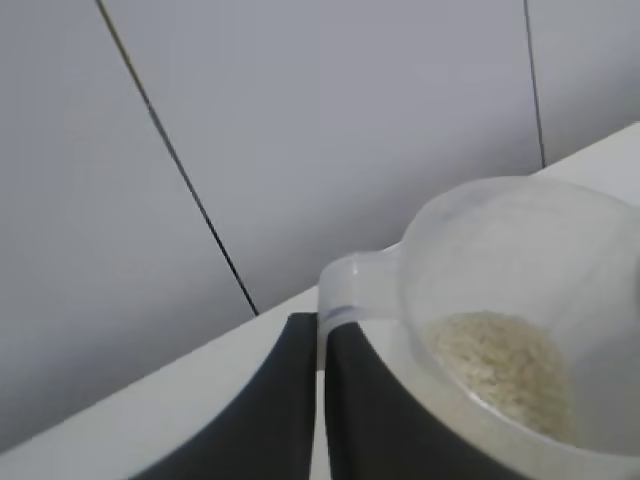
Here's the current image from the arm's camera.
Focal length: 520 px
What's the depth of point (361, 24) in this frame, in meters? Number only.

0.498

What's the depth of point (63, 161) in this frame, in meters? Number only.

0.446

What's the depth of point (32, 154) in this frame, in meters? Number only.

0.433

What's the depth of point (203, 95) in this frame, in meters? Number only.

0.468

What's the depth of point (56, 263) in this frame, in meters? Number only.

0.494

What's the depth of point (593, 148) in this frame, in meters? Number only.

0.562

